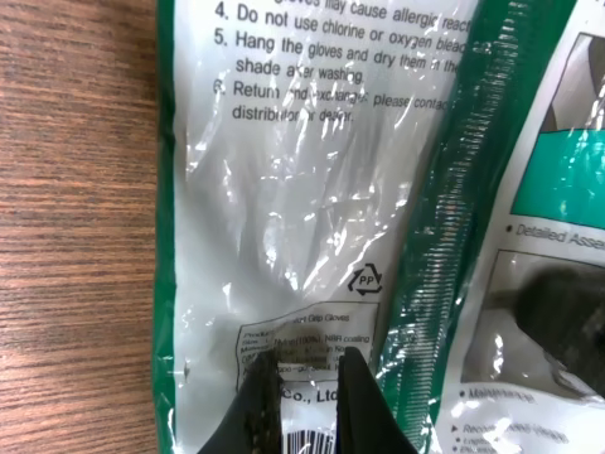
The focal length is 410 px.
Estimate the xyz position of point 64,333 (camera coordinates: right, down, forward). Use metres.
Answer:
(-0.047, 0.021, 0.081)

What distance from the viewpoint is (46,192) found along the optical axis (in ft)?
0.235

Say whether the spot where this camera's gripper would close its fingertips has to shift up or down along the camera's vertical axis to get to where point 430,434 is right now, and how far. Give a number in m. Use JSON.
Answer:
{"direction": "down", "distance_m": 0.024}

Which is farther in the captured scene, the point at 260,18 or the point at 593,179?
the point at 593,179

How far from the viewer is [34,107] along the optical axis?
0.218ft

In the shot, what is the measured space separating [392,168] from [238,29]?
3.9 cm

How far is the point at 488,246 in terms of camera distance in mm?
98

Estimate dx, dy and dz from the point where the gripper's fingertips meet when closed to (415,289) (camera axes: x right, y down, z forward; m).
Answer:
(0.024, -0.019, 0.001)

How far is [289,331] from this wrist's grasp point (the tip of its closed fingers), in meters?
0.013

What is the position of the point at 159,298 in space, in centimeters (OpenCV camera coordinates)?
(-2.9, 1.4, 8.3)

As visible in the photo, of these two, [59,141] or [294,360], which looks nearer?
[59,141]

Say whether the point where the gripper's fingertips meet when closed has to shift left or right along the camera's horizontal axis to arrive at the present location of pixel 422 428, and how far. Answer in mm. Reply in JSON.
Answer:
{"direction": "right", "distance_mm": 31}

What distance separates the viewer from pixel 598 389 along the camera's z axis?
9.2cm

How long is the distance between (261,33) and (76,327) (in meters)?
0.066

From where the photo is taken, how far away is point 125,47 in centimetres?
6.8

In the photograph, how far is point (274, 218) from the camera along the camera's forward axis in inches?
3.17

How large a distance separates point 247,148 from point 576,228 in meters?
0.082

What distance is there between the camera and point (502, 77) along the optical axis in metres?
0.082

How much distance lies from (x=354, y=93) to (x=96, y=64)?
0.145 ft

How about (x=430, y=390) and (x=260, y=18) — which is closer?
(x=260, y=18)

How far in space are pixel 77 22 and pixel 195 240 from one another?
0.040 m

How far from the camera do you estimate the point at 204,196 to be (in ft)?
0.250

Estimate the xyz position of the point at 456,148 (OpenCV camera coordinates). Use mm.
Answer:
(33, -17, 87)

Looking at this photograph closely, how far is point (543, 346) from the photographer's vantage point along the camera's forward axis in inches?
3.91
